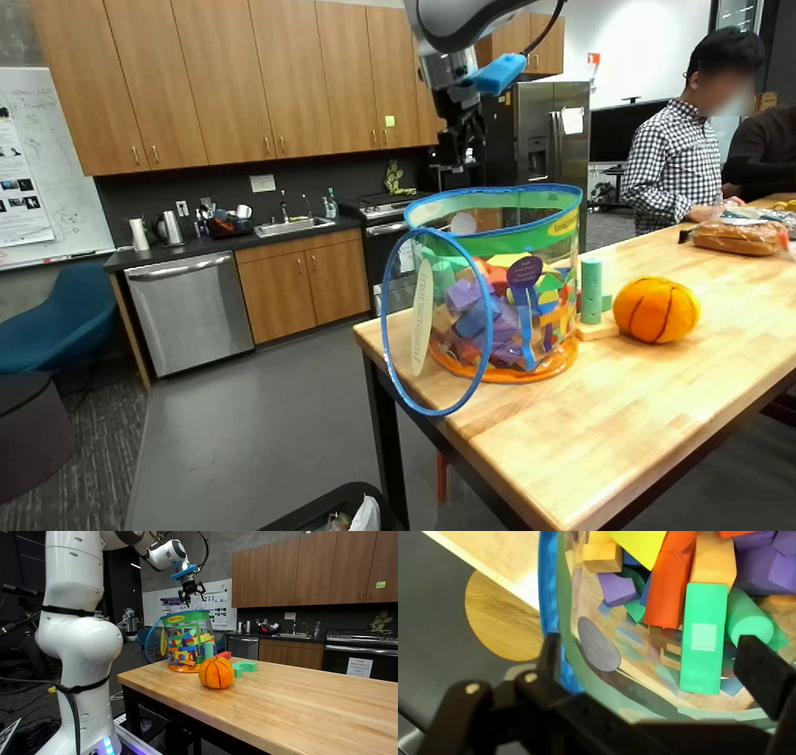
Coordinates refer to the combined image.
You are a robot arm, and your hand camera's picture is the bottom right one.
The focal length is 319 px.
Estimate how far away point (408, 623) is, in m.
2.026
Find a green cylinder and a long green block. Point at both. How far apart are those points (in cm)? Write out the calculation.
Green cylinder: at (749, 620), depth ~ 29.0 cm
Long green block: at (702, 637), depth ~ 30.3 cm
Offset in the image plane ~ 4.1 cm
Depth offset = 30.3 - 29.0 = 1.3 cm
Total distance = sqrt(offset in the image plane**2 + depth offset**2) = sqrt(4.1**2 + 1.3**2) = 4.3 cm
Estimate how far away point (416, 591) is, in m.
1.926
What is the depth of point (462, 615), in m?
1.867
